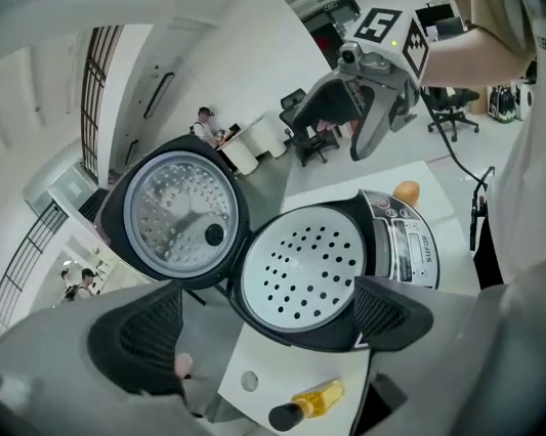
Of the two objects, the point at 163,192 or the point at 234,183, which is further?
the point at 234,183

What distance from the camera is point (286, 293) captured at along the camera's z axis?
27.4 centimetres

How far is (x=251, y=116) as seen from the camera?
2.407 m

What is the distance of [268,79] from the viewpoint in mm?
1871

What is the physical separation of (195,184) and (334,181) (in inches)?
72.91

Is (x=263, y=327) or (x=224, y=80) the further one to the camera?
(x=224, y=80)

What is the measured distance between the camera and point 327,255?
277 millimetres

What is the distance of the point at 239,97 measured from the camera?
7.109 ft

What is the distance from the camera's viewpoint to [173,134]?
2884 mm

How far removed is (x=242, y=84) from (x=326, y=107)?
2.766 m

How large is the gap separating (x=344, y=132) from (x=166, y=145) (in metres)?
2.610

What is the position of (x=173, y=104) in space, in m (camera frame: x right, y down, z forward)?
(-2.039, -2.305, 2.326)

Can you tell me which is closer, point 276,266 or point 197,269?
point 197,269

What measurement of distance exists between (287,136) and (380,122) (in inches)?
110.96

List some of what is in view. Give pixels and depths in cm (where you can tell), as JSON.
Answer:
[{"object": "small yellow bottle", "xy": [310, 401]}, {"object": "cooker", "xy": [316, 271], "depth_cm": 26.9}]

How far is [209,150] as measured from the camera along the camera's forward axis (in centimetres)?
27.8

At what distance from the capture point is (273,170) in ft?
7.617

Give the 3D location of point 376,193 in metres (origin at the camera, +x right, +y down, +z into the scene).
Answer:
(0.166, -0.036, 0.220)
